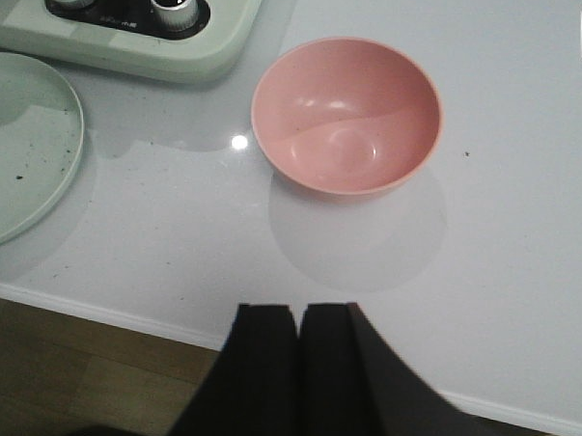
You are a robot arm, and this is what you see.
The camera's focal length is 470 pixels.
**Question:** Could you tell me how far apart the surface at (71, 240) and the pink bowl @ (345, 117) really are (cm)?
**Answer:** 23 cm

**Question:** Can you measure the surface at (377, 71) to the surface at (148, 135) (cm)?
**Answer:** 19 cm

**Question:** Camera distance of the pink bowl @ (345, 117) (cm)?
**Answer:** 39 cm

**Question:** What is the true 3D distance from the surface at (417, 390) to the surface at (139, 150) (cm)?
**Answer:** 36 cm

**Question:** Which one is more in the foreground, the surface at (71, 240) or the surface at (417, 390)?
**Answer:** the surface at (417, 390)

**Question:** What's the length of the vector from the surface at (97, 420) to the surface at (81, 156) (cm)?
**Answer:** 86 cm

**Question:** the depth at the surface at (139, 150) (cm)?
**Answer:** 39 cm

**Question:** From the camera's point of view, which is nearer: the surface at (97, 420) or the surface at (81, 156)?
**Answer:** the surface at (81, 156)

